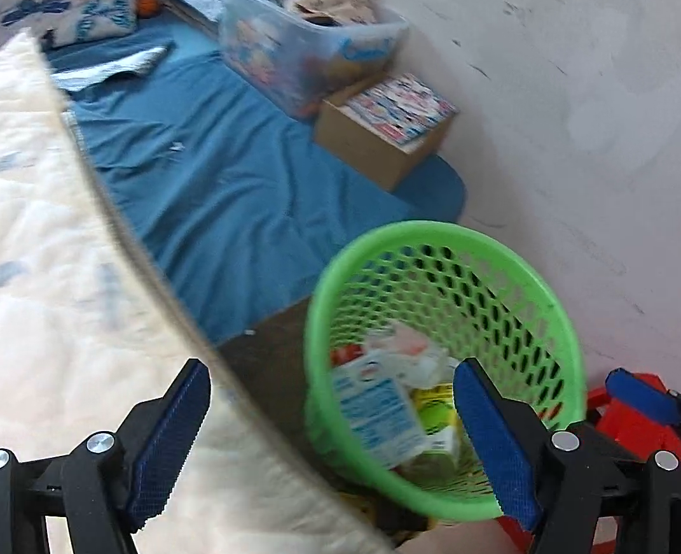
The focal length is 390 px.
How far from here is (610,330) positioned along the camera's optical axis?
2.617 feet

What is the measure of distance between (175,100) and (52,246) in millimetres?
714

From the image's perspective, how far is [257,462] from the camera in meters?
0.187

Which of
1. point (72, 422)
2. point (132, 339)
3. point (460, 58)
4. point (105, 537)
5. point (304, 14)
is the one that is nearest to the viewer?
point (105, 537)

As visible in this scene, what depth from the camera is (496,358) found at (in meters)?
0.426

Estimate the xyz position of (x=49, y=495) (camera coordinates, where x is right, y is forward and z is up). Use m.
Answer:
(-0.061, 0.056, -0.048)

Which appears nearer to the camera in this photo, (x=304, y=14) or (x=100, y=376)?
(x=100, y=376)

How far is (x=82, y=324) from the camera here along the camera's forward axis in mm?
195

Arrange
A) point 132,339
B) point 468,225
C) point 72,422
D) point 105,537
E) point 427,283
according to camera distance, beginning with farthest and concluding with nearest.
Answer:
1. point 468,225
2. point 427,283
3. point 132,339
4. point 72,422
5. point 105,537

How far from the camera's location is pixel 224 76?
885 millimetres

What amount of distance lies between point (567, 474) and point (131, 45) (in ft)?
4.243

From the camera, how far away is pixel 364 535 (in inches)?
7.07

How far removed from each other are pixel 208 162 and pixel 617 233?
0.868m

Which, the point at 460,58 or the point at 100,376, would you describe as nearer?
the point at 100,376

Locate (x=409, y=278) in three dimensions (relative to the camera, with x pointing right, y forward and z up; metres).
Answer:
(0.074, 0.414, -0.002)

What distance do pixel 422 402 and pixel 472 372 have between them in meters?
0.330

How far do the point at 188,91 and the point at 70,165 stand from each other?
68.4 cm

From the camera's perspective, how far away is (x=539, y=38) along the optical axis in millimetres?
616

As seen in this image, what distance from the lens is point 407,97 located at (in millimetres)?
838

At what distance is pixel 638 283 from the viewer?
2.289 feet

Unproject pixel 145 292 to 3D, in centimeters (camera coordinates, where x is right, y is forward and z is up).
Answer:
(-11.9, 22.0, -1.0)

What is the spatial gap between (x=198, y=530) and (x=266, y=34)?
90.2 centimetres

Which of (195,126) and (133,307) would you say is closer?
(133,307)
